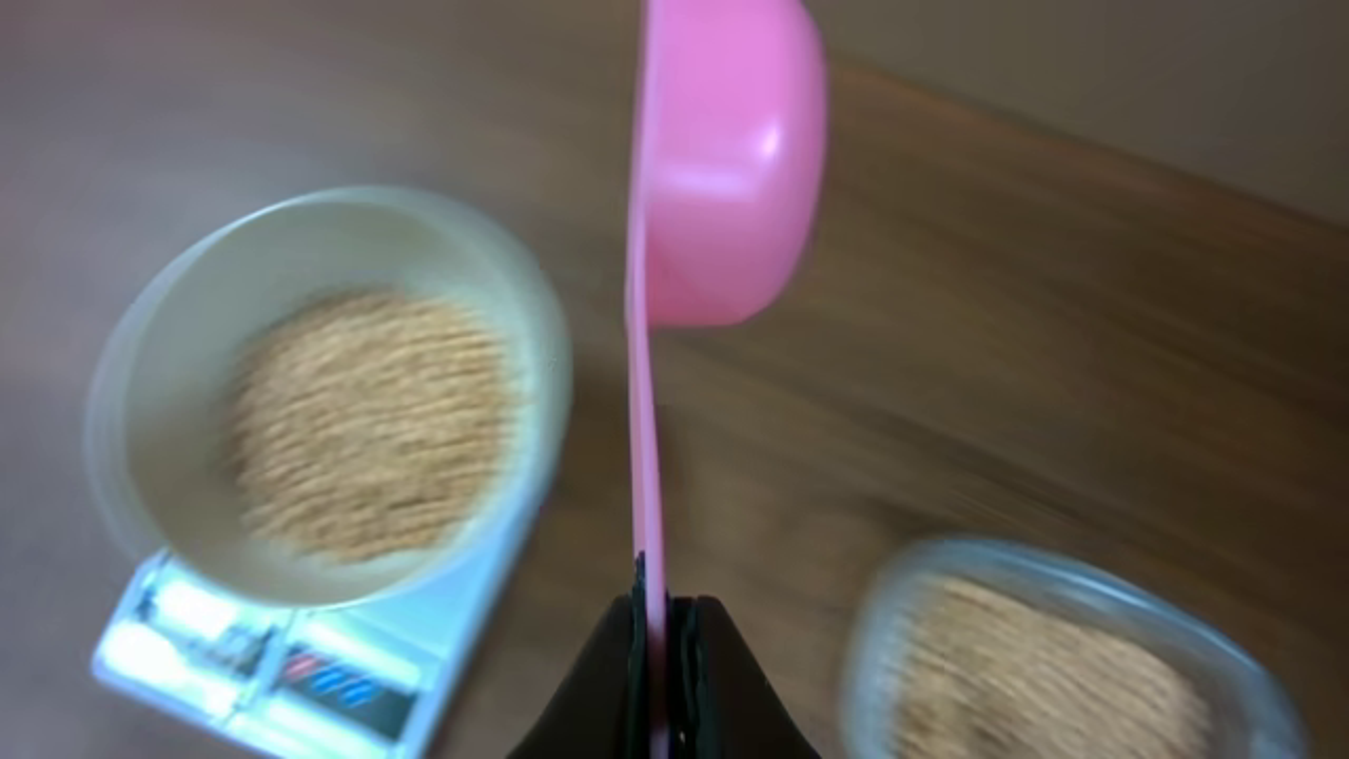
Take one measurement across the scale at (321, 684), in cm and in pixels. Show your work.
Physical size ~ 17.9 cm
Edge pixels: (98, 677), (479, 633)
Size in pixels = sqrt((479 - 98)**2 + (677 - 633)**2) = 384 px
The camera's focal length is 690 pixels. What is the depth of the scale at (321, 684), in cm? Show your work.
Depth = focal length * physical size / size in pixels = 690 * 17.9 / 384 = 32.2 cm
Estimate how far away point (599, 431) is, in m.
0.361
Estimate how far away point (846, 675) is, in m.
0.329
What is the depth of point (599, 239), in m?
0.396
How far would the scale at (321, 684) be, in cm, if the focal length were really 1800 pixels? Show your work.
Depth = focal length * physical size / size in pixels = 1800 * 17.9 / 384 = 83.9 cm
